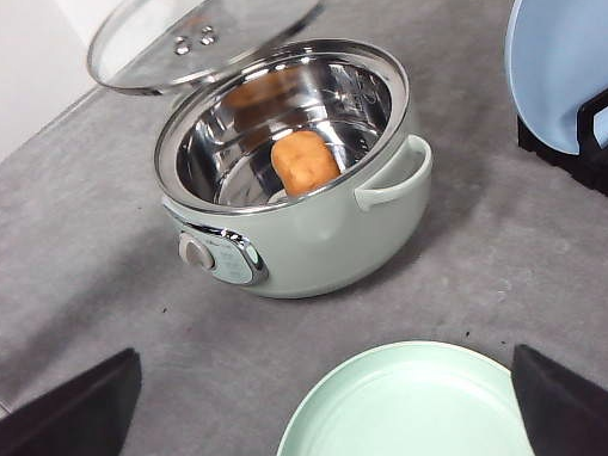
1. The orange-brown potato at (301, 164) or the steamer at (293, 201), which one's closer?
the steamer
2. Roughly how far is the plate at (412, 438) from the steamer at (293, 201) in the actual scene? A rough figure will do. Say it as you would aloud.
eight inches
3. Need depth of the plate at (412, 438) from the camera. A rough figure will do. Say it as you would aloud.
fifteen inches
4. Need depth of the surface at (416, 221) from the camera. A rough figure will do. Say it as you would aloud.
nineteen inches
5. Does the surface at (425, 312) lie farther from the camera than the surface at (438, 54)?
no
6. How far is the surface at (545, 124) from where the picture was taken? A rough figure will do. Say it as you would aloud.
nineteen inches
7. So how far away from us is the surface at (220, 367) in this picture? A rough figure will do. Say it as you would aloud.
nineteen inches
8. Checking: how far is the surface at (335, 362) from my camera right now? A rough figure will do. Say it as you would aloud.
eighteen inches
